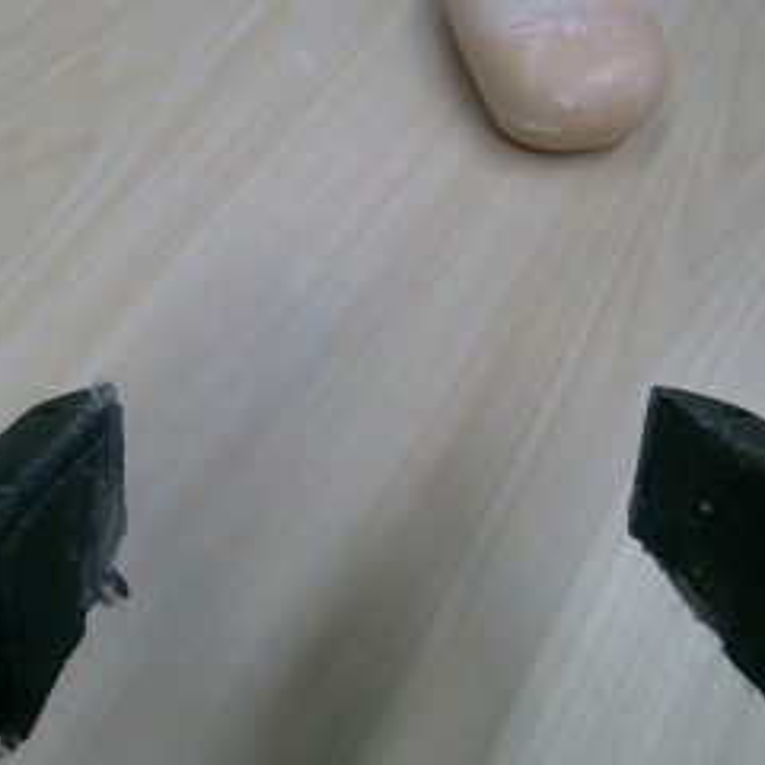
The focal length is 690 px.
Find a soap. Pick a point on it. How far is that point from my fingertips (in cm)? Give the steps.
Where the fingertips would meet: pixel (378, 428), depth ≈ 11.4 cm
Soap: pixel (565, 55), depth ≈ 18.9 cm
Ahead = object depth - fingertip depth = 18.9 - 11.4 = 7.5 cm
Right of the fingertips ≈ 5.8 cm
Down from the fingertips ≈ -9.7 cm
Distance = √(ahead² + right² + down²) = √(7.5² + 5.8² + (-9.7)²) = 13.6 cm
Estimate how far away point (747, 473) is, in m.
0.07
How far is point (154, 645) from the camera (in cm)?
14.9
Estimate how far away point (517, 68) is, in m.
0.19
